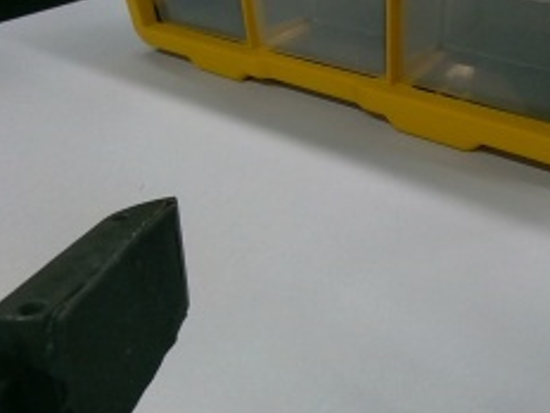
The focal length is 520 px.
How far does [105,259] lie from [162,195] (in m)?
0.217

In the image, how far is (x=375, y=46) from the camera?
1.012 ft

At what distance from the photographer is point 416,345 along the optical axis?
0.617 feet

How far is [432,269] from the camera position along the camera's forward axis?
21.6 cm

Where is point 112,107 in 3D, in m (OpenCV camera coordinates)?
(-0.112, -0.070, 0.385)

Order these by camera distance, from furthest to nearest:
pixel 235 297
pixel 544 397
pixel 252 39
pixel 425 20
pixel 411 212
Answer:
pixel 252 39
pixel 425 20
pixel 411 212
pixel 235 297
pixel 544 397

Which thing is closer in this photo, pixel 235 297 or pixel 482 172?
pixel 235 297

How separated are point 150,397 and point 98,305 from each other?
0.131 m

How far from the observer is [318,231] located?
24.8 centimetres

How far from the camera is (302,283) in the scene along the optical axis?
8.76 inches

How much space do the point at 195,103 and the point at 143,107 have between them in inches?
1.42

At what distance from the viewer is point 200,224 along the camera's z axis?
266mm

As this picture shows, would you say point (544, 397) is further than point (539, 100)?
No

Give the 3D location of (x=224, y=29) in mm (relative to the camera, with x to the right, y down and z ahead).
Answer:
(-37, -134, 396)

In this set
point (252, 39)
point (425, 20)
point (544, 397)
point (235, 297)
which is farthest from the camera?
point (252, 39)

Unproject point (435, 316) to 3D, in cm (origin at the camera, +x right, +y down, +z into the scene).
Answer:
(6.3, 4.4, 19.7)

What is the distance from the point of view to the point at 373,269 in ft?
0.729

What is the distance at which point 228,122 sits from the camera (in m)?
0.347

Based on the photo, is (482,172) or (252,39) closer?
(482,172)

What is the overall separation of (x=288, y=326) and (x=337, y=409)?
0.136ft

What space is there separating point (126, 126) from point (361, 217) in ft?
0.610

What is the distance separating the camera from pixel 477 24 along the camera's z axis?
0.832ft
